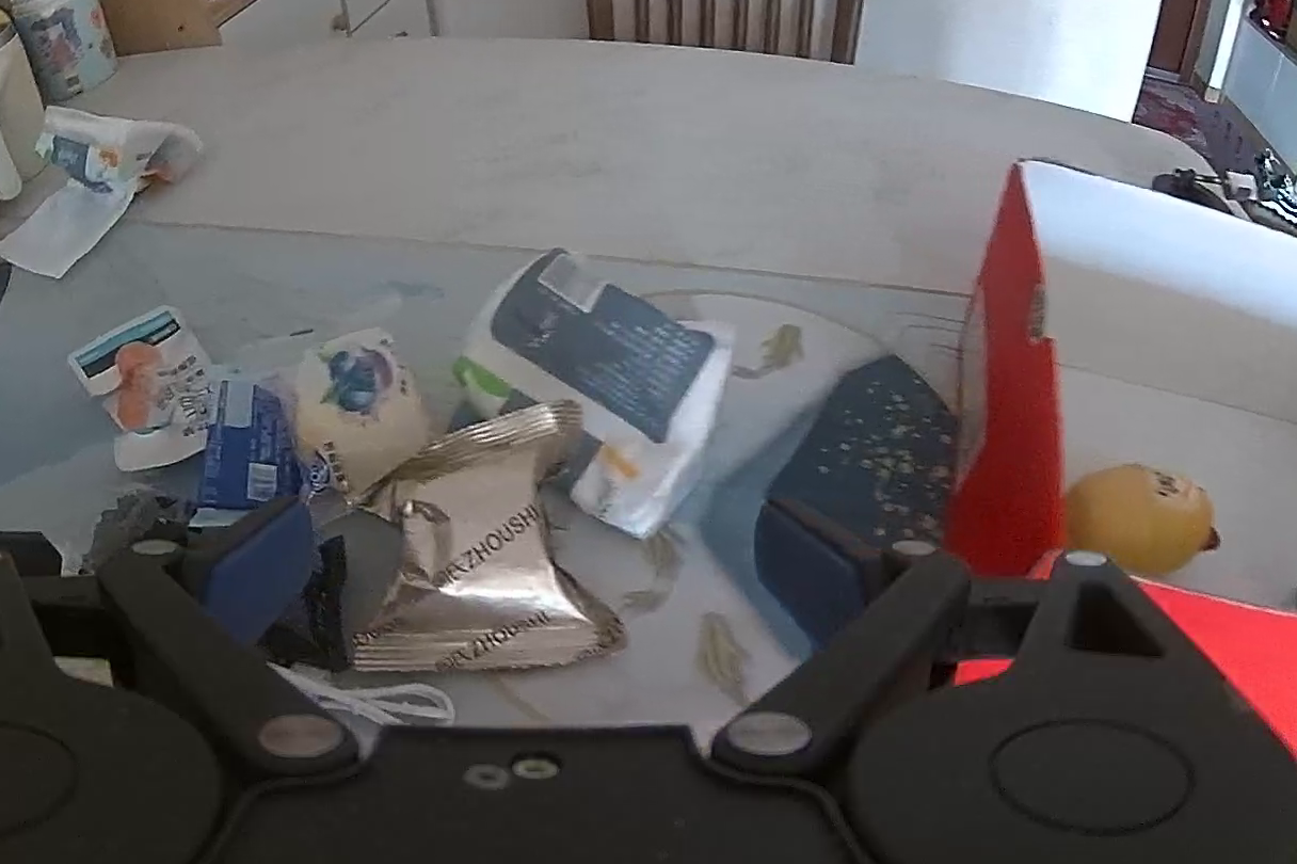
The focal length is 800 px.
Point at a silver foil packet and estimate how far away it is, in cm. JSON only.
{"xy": [480, 596], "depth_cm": 26.3}
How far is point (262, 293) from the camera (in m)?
0.443
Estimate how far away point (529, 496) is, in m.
0.279
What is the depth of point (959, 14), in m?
1.116
